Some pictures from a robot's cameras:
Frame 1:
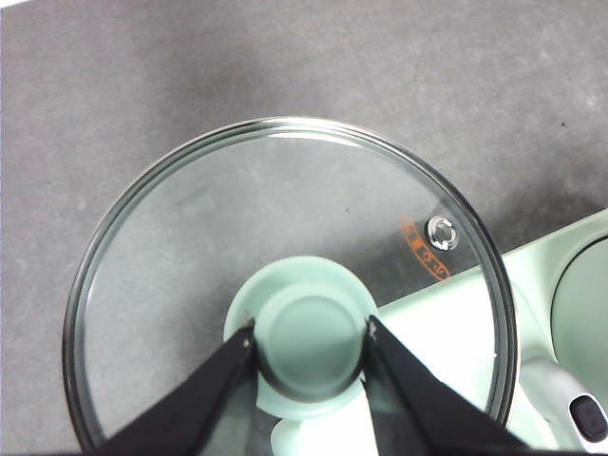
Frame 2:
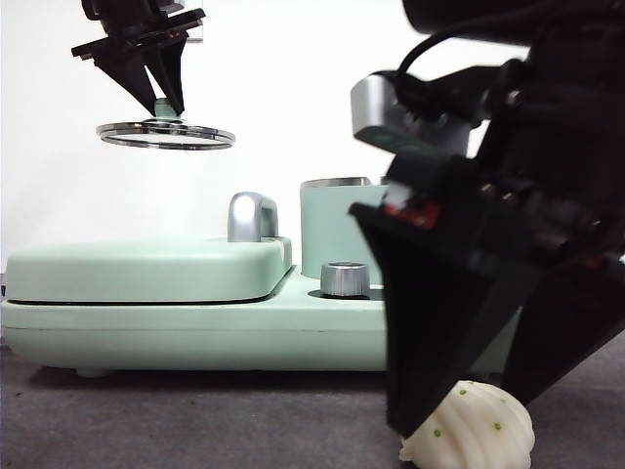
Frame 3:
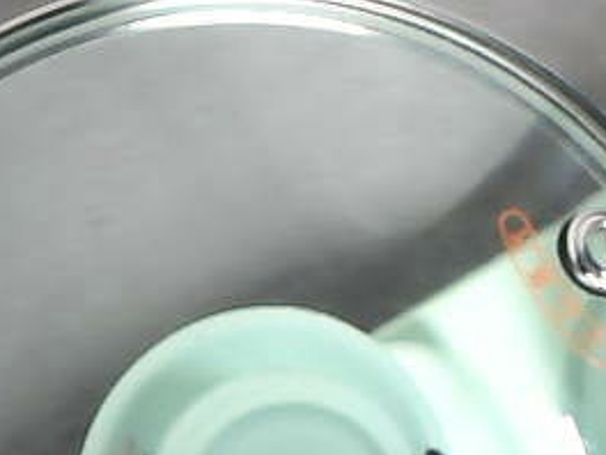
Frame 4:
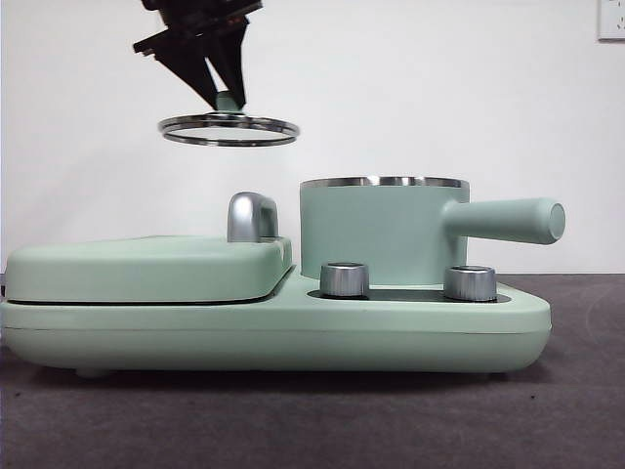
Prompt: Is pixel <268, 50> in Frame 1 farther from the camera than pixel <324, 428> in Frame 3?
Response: Yes.

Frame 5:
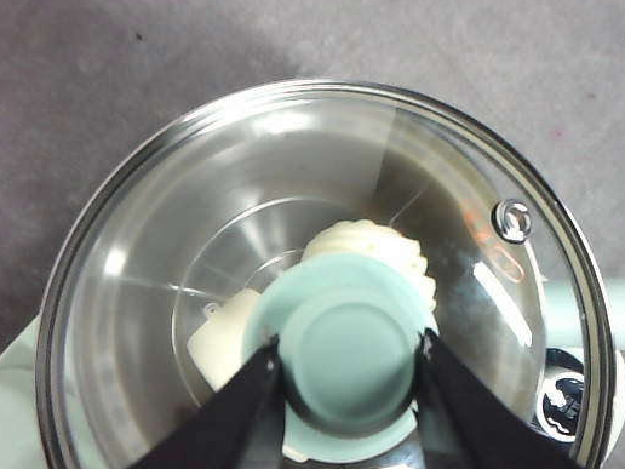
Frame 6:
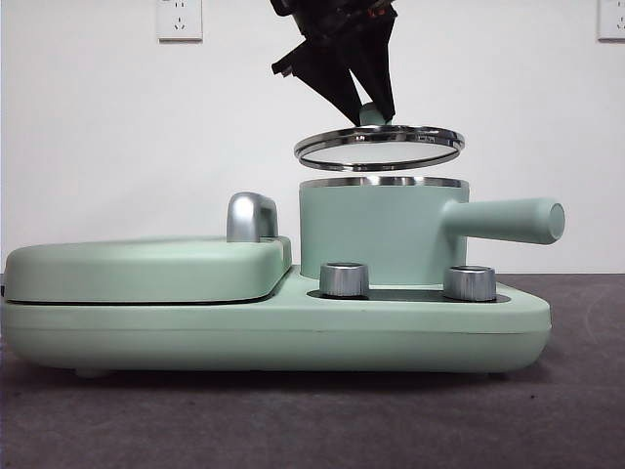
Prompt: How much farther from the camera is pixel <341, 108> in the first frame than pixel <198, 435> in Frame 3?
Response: 288 millimeters.

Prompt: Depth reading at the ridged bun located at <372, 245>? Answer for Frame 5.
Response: 181 millimeters.

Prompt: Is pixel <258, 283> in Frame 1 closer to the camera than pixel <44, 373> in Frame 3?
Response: Yes.

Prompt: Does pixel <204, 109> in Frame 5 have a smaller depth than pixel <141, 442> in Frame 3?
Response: No.

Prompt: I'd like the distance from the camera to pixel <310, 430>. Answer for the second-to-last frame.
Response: 116 millimeters.

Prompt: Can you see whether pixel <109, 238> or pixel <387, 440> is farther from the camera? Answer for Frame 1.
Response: Pixel <109, 238>.

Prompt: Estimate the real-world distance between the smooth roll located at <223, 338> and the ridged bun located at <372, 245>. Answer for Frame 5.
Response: 61 millimeters.

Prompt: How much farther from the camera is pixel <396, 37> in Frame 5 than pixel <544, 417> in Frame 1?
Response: 89 millimeters.

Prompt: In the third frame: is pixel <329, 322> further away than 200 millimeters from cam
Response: No.

